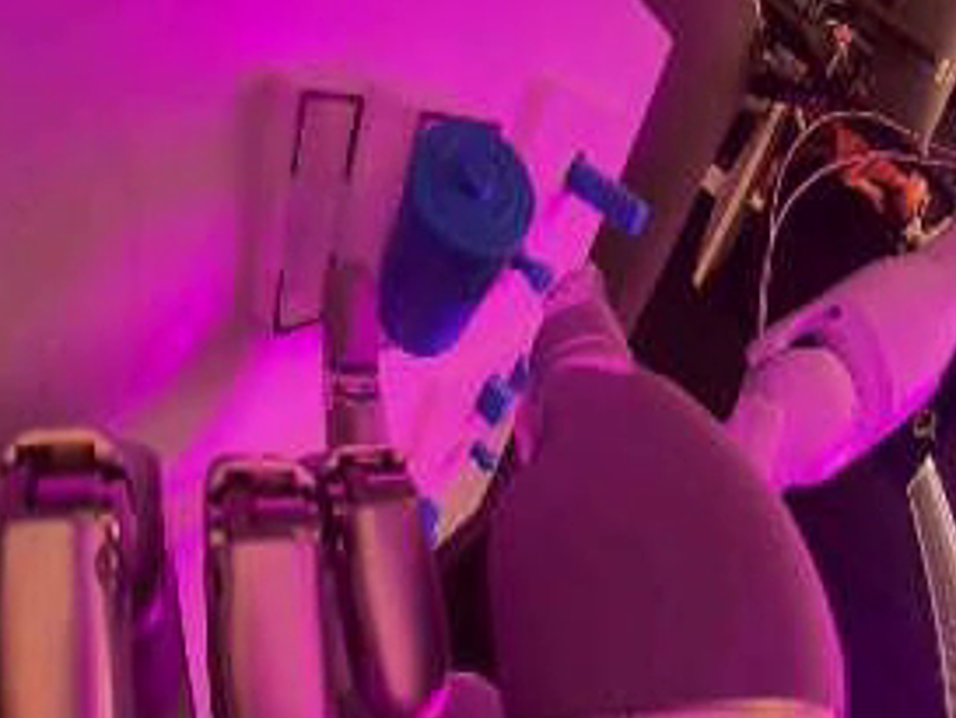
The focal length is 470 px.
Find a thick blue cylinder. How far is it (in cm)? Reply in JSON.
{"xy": [467, 201], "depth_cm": 12.4}
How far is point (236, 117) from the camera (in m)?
0.092
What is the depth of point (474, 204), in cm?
12.4
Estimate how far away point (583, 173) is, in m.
0.217
